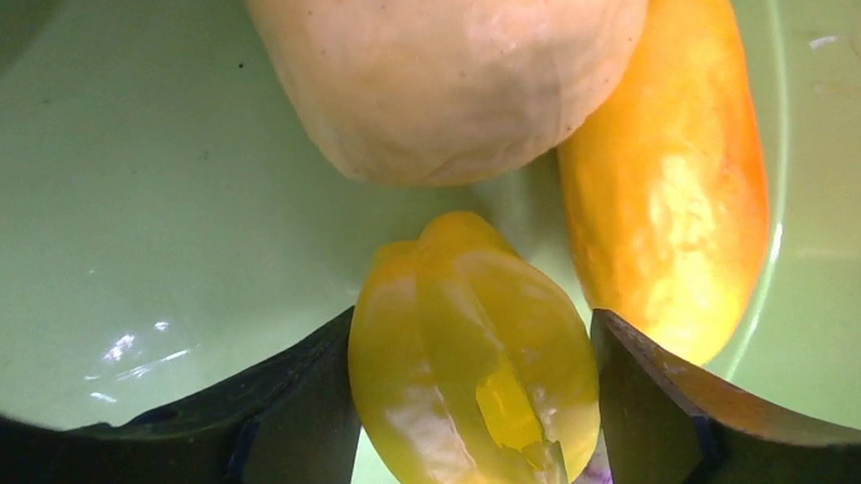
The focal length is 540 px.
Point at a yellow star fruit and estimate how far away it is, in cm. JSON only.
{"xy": [475, 361], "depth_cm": 11.0}
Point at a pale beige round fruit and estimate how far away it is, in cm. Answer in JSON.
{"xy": [444, 44], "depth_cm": 7.9}
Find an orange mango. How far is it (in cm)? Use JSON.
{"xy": [668, 168], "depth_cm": 12.9}
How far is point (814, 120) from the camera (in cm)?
15.3
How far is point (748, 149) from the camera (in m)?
0.137
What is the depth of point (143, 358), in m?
0.136
